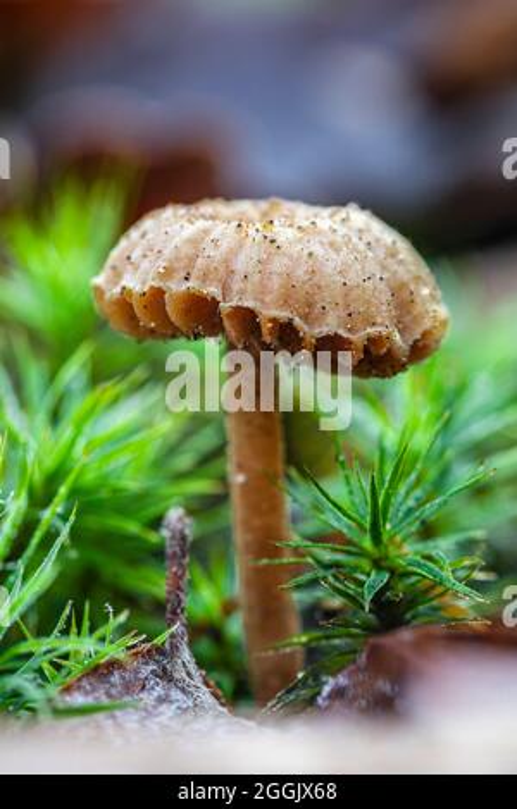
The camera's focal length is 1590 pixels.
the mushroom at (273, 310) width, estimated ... 2.6 cm
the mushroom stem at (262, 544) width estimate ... 0.4 cm
